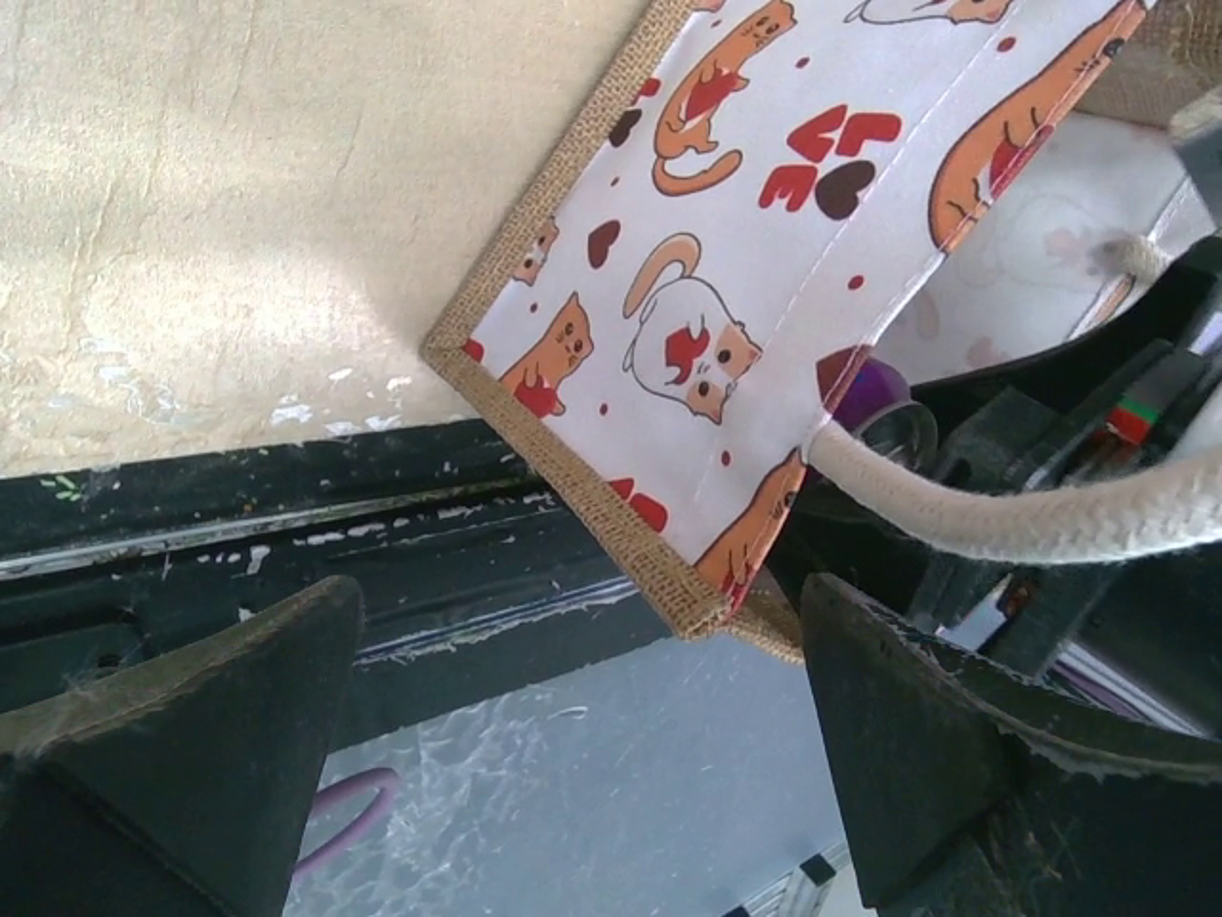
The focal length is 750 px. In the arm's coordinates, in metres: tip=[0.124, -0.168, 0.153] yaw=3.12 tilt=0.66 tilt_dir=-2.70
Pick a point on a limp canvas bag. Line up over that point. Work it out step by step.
Limp canvas bag: at (638, 237)
Going straight down, the gripper lands at: (348, 352)
Error right in the picture ≈ 0.061 m
Error up in the picture ≈ 0.046 m
Picture right, in the arm's axes = (cos(yaw), sin(yaw)) = (cos(3.12), sin(3.12)) = (-1.000, 0.022)
Picture up, in the arm's axes = (-sin(yaw), cos(yaw)) = (-0.022, -1.000)
Move = error right × picture right + error up × picture up = 0.061 × (-1.000, 0.022) + 0.046 × (-0.022, -1.000) = (-0.062, -0.045) m
Target = tip + move = (0.124, -0.168) + (-0.062, -0.045) = (0.062, -0.213) m
Distance to move = √((-0.062)² + (-0.045)²) = 0.077 m
Lined up before moving (within 0.02 m)? 0.077 ≥ 0.02, so no
